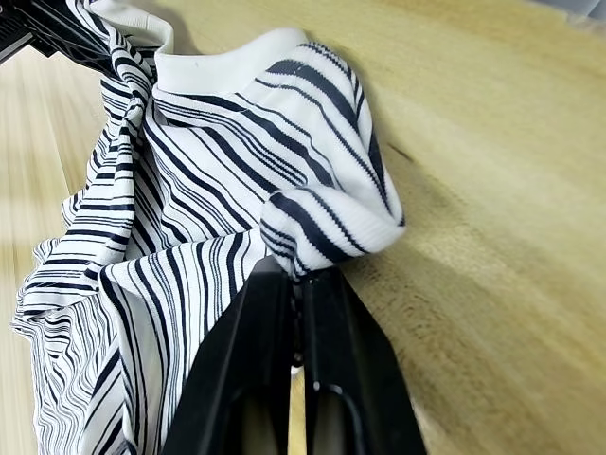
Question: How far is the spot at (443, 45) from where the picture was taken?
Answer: 7.8 centimetres from the camera.

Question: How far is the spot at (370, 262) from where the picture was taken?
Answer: 7.8 centimetres from the camera.

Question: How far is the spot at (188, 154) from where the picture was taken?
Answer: 13.4 centimetres from the camera.

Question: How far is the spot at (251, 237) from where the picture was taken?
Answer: 10.6 centimetres from the camera.

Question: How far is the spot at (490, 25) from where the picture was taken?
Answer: 7.1 centimetres from the camera.

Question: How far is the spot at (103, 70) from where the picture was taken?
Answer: 17.5 centimetres from the camera.

